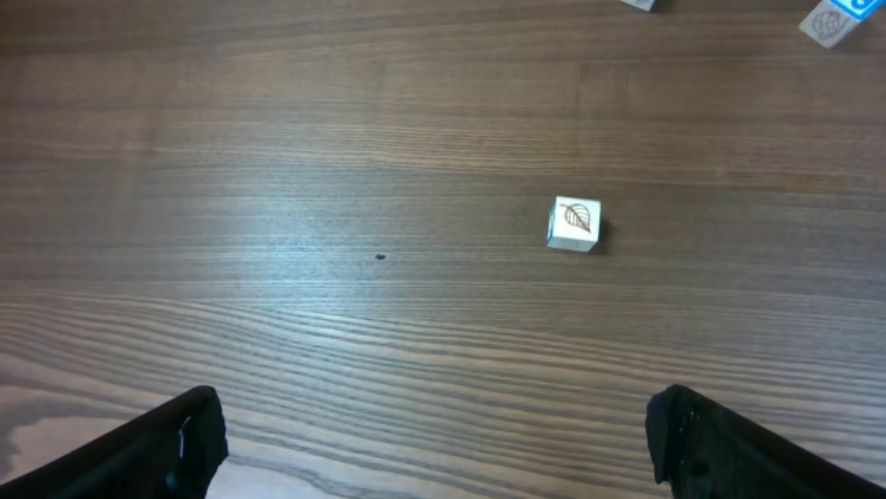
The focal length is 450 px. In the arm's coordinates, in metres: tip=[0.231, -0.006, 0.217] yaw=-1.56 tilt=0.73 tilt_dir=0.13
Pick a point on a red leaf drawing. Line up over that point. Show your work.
Red leaf drawing: at (576, 214)
Going straight down, the gripper lands at: (476, 384)
Error right in the picture ≈ 0.070 m
Error up in the picture ≈ 0.112 m
Picture right, in the arm's axes = (cos(yaw), sin(yaw)) = (cos(-1.56), sin(-1.56)) = (0.011, -1.000)
Picture up, in the arm's axes = (-sin(yaw), cos(yaw)) = (1.000, 0.011)
Move = error right × picture right + error up × picture up = 0.070 × (0.011, -1.000) + 0.112 × (1.000, 0.011) = (0.113, -0.069) m
Target = tip + move = (0.231, -0.006) + (0.113, -0.069) = (0.344, -0.075) m
Length of the move = √(0.113² + (-0.069)²) = 0.132 m
Lined up before the move (within 0.02 m)? 0.132 ≥ 0.02, so no
